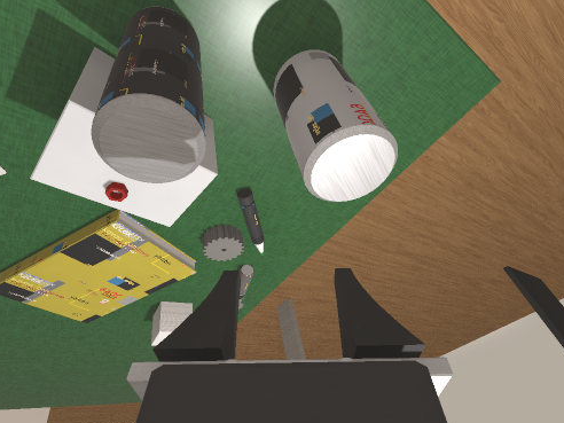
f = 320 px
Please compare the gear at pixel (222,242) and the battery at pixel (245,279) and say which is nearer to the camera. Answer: The gear.
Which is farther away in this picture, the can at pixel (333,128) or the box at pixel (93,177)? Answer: The box.
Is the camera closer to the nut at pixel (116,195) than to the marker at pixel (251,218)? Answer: Yes.
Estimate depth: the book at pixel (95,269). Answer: Around 40.0 centimeters.
